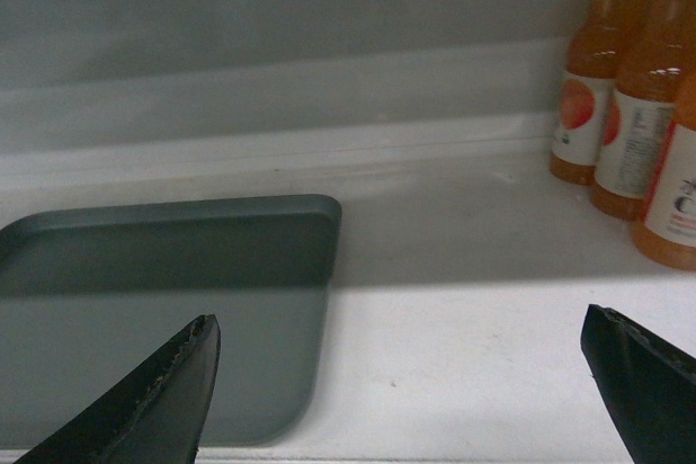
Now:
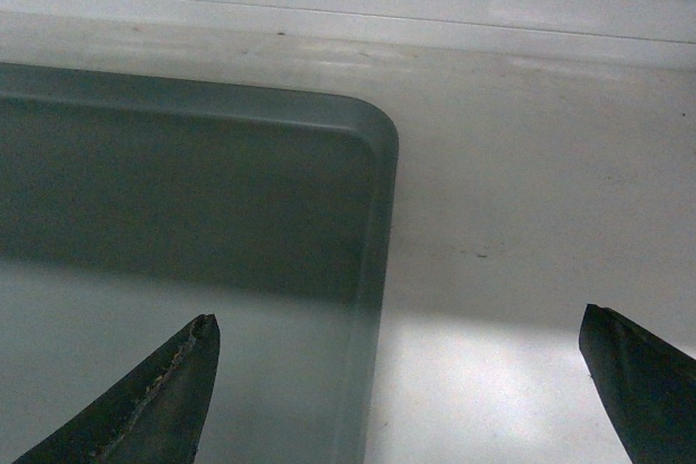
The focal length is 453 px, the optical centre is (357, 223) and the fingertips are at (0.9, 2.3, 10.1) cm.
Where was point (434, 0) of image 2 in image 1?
[364, 138]
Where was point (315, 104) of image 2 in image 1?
[297, 200]
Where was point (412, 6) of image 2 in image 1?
[352, 143]
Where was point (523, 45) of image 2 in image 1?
[418, 154]
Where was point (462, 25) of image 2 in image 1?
[382, 149]
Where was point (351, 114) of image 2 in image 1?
[316, 203]
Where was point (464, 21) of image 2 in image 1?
[383, 147]
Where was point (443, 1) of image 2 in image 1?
[369, 138]
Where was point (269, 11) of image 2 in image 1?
[269, 159]
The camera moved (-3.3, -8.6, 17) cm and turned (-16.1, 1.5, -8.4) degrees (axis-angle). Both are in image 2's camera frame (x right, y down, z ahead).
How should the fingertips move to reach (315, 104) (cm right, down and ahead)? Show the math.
Match in image 1: (297, 200)
Lens distortion: small
With the camera's turn undone = (297, 200) rotated by (16.1, -1.5, 8.4) degrees = (295, 57)
Parallax in y = 57 - 104 = -47 px
Pixels from centre = 57 - 223 = -166 px
Depth = (focal length · move down - pixels from centre · move ahead) / parallax = (453 · (-8.6) - (-166) · 17) / (-47) = (-3895.8 - (-2822)) / (-47) = -1073.8 / (-47) = 22.8 cm
Right of the camera = (x - centre x) · depth / focal length = (315 - 357) · 22.8 / 453 = -2.1 cm
Down from the camera = (y - centre y) · depth / focal length = (104 - 223) · 22.8 / 453 = -6.0 cm
From the fingertips = (right, down, depth) - fingertips = (-2.1, -6.0, 22.8) - (0.9, 2.3, 10.1) = (-3.0, -8.3, 12.7) cm
Between the fingers? no
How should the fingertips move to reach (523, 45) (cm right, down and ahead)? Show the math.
Match in image 1: (418, 154)
Lens distortion: small
With the camera's turn undone = (418, 154) rotated by (16.1, -1.5, 8.4) degrees = (431, 25)
Parallax in x = 431 - 523 = -92 px
Pixels from centre = 431 - 357 = 74 px
Depth = (focal length · move right - pixels from centre · move ahead) / parallax = (453 · (-3.3) - 74 · 17) / (-92) = (-1494.9 - 1258) / (-92) = -2752.9 / (-92) = 29.9 cm
Right of the camera ≈ 11.0 cm
Down from the camera ≈ -11.9 cm
From the fingertips = (right, down, depth) - fingertips = (11.0, -11.9, 29.9) - (0.9, 2.3, 10.1) = (10.1, -14.2, 19.8) cm
Between the fingers? no
